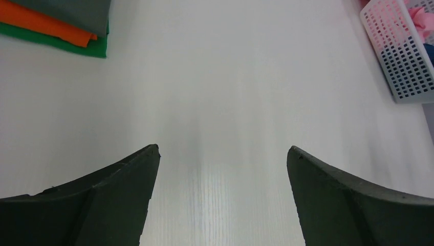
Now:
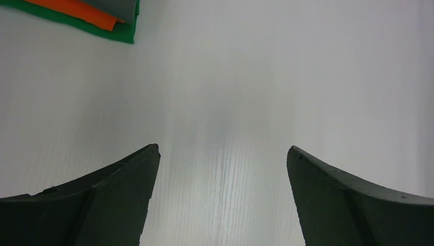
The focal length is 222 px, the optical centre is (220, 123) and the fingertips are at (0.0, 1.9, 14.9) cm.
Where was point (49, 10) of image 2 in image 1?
[29, 32]
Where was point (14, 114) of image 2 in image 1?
out of view
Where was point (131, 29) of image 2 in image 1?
[103, 44]
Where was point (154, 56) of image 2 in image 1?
[125, 67]
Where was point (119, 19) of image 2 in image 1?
[93, 34]
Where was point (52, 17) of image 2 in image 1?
[33, 38]
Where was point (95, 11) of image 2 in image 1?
[72, 28]
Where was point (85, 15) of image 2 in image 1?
[62, 33]
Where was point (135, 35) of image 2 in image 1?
[107, 49]
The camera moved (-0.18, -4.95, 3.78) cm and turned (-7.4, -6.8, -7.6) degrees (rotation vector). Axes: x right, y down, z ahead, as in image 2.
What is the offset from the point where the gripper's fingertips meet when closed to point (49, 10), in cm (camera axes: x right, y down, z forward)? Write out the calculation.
Same point in image 1: (29, 32)
Lens distortion: small
Without the rotation = (29, 32) rotated by (7.4, 6.8, 7.6) degrees = (75, -17)
Shift in y = -17 - 10 = -27 px
Pixels from centre = -17 - 123 = -140 px
Depth = (focal length · move down - pixels from centre · move ahead) / shift = (222 · (-4.95) - (-140) · 3.78) / (-27) = (-1098.9 - (-529.2)) / (-27) = -569.7 / (-27) = 21.1 cm
Right of the camera ≈ -16.5 cm
Down from the camera ≈ -10.8 cm
From the fingertips = (right, down, depth) - fingertips = (-16.5, -10.8, 21.1) - (0.0, 1.9, 14.9) = (-16.5, -12.7, 6.2) cm
Would closing now pinch that exact spot? no
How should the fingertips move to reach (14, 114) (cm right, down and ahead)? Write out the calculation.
Same point in image 1: out of view, so can't triangulate
Depth by eye ≈ 20.7 cm
Right of the camera ≈ -19.6 cm
Down from the camera ≈ -0.8 cm
From the fingertips = (right, down, depth) - fingertips = (-19.6, -0.8, 20.7) - (0.0, 1.9, 14.9) = (-19.6, -2.7, 5.8) cm
Would closing now pinch that exact spot? no
